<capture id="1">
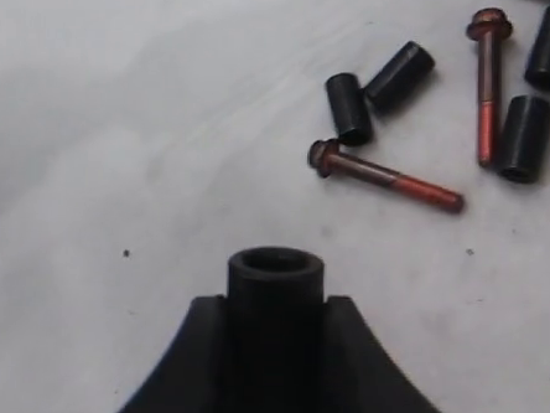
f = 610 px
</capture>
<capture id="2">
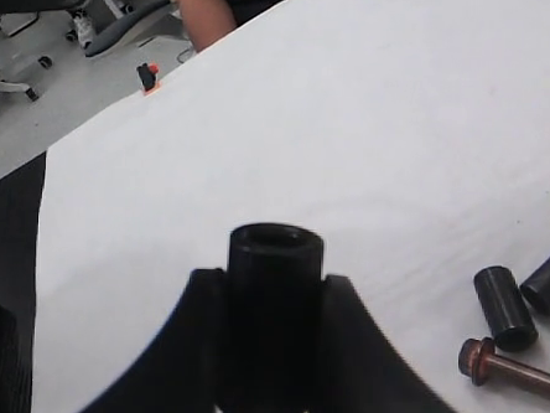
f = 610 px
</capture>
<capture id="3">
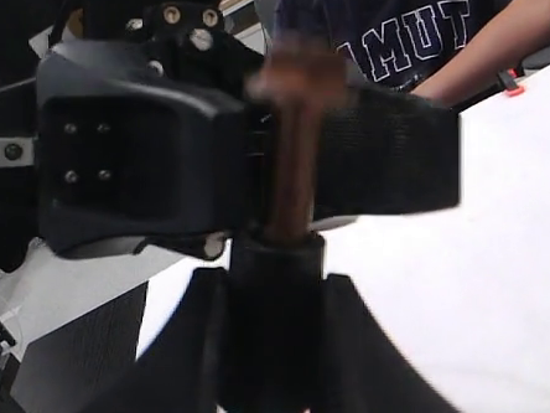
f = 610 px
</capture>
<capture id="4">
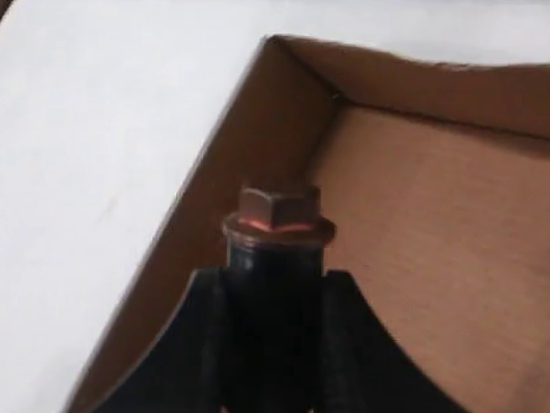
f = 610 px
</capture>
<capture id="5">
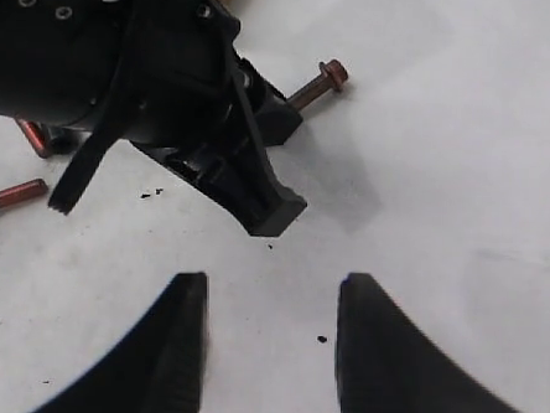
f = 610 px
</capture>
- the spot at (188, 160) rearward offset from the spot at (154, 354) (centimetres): 15.8
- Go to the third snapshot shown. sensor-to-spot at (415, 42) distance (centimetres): 97.2
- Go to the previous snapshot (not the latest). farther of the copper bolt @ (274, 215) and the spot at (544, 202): spot at (544, 202)
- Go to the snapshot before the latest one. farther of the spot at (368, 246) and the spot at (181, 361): spot at (368, 246)
